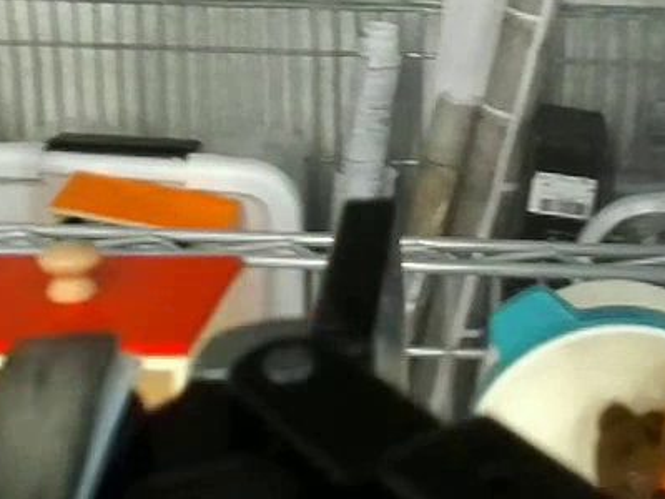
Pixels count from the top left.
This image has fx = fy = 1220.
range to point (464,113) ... 107.5 centimetres
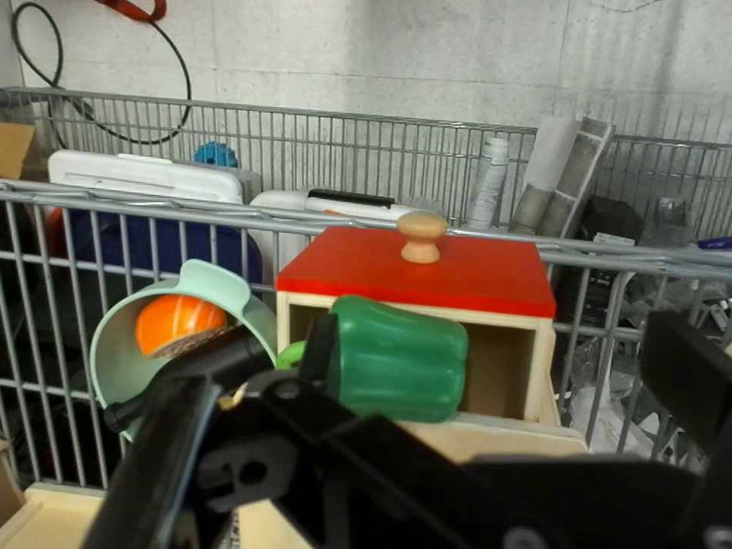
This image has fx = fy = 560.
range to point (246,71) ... 100.5 centimetres
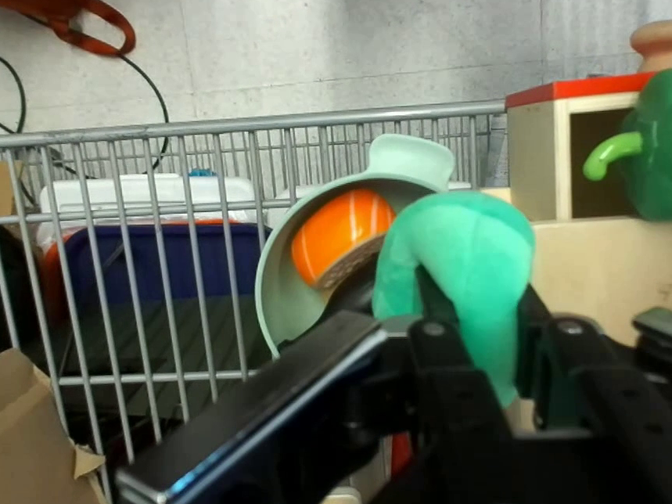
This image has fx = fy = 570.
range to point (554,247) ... 19.8 centimetres
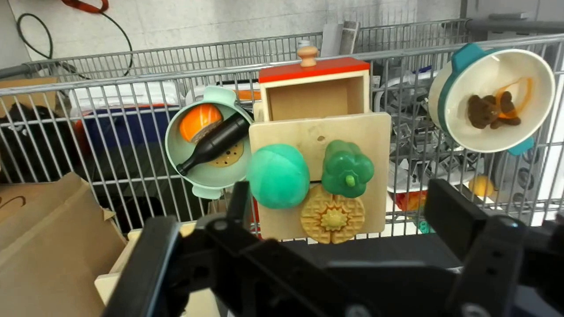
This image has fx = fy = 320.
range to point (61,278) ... 40.8 centimetres
